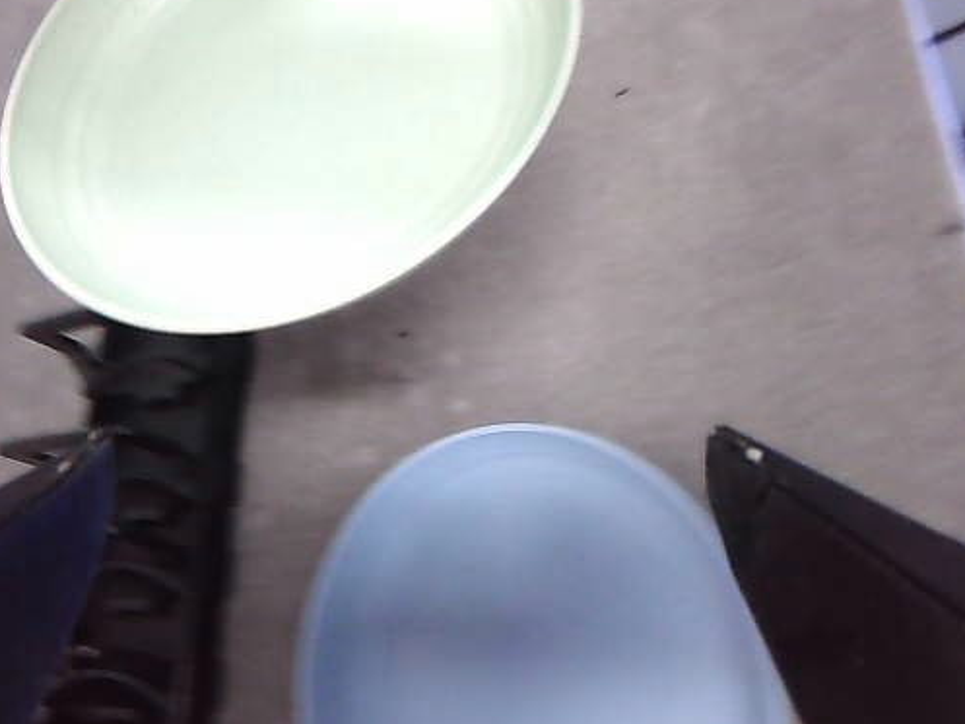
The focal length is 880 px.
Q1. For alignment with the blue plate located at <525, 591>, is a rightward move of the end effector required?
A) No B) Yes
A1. B) Yes

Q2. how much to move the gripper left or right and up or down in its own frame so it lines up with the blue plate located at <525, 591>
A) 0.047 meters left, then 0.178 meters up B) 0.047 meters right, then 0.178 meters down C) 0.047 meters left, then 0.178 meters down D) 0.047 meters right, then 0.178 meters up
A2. B) 0.047 meters right, then 0.178 meters down

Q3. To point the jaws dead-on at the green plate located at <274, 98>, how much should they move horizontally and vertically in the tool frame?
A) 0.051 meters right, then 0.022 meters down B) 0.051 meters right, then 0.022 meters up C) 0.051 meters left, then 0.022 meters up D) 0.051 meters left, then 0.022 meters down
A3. C) 0.051 meters left, then 0.022 meters up

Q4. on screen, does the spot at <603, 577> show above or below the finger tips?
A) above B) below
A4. B) below

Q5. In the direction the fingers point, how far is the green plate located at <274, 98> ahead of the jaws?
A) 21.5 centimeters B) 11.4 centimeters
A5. A) 21.5 centimeters

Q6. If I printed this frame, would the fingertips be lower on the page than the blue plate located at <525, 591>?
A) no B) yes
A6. A) no

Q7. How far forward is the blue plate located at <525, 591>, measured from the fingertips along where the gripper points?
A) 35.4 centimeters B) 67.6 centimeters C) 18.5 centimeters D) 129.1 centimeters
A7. C) 18.5 centimeters

